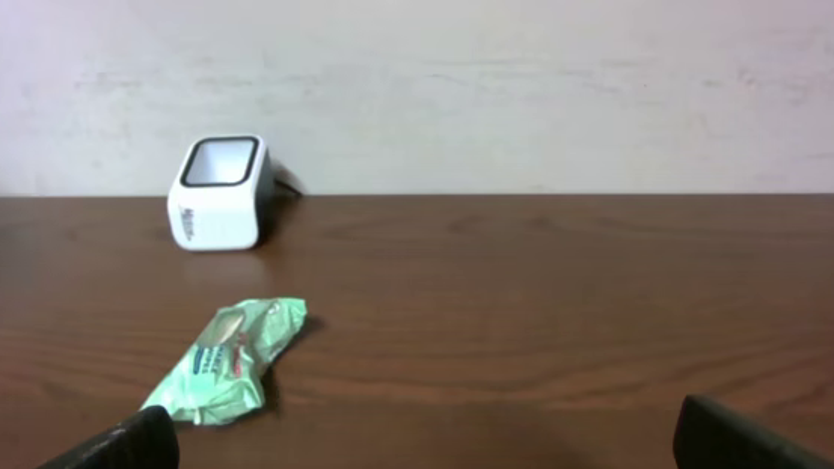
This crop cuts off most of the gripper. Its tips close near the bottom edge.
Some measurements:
By how much should the gripper move forward to bring its tips level with the white barcode scanner in centimetres? A rough figure will do. Don't use digits.
Answer:
Forty centimetres
Side offset from my fingertips to the mint-green packet in centimetres? A rough figure will do. Don't use digits.
Answer:
Left twelve centimetres
Distance the end effector must still advance to come level with the mint-green packet in centimetres? A rough figure will do. Don't use digits.
Answer:
Sixteen centimetres
